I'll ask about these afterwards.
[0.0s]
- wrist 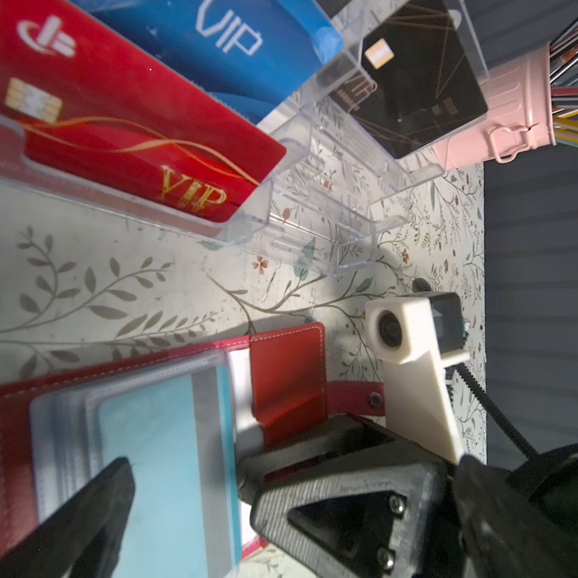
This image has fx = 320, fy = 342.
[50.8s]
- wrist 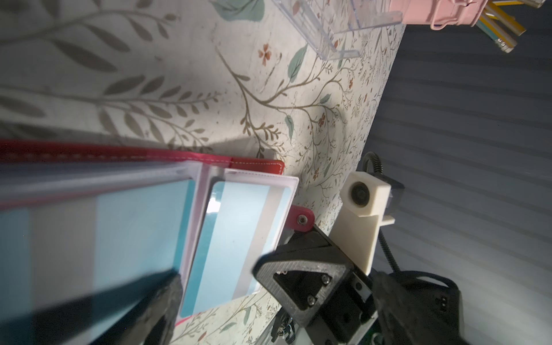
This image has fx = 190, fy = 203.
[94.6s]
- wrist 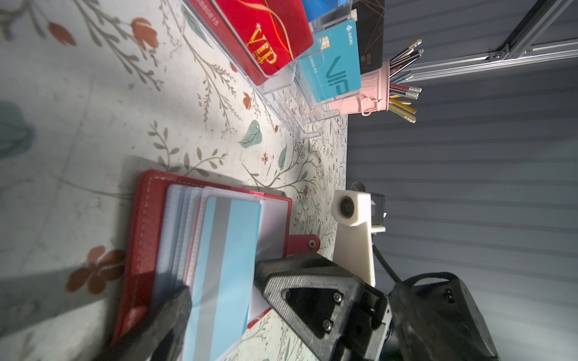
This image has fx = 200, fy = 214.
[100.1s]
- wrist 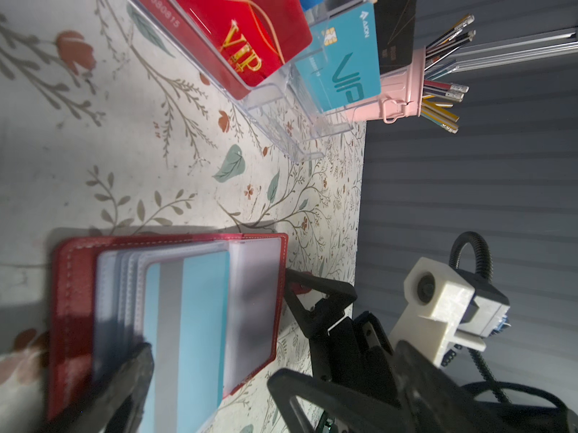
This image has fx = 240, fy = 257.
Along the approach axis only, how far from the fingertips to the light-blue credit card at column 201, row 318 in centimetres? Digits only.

2.8

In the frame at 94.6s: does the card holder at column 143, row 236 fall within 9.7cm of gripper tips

yes

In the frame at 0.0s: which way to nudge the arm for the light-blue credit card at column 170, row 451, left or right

left

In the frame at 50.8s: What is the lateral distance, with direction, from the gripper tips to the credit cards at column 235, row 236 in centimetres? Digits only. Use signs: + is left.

+2.3

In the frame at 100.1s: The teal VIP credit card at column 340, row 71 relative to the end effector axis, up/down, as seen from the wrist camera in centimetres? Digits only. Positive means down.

-9.7

